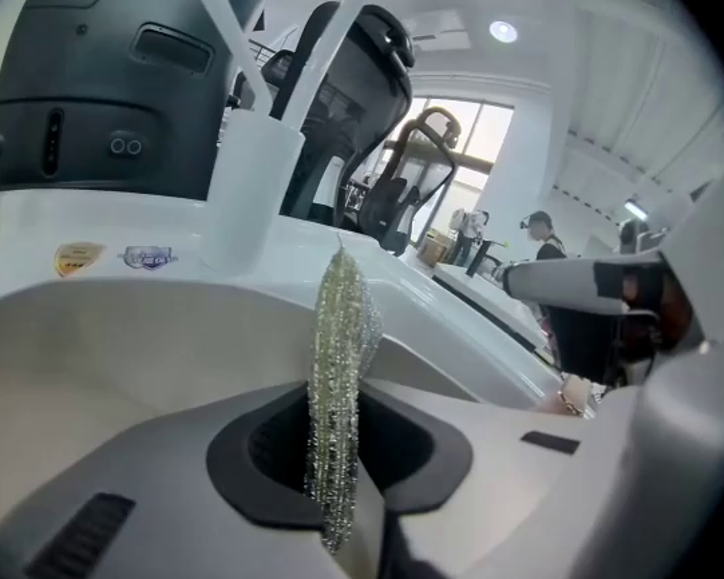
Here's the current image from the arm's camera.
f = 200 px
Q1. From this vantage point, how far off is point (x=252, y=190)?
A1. Roughly 11.2 cm from the viewpoint.

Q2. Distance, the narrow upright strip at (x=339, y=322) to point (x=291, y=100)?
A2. Roughly 15.4 cm in a straight line.

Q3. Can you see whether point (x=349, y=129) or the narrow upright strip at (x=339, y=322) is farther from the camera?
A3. The more distant is point (x=349, y=129).

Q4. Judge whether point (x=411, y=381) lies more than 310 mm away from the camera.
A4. Nope.

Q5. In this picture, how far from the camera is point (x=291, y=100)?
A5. It's 10.4 cm away.

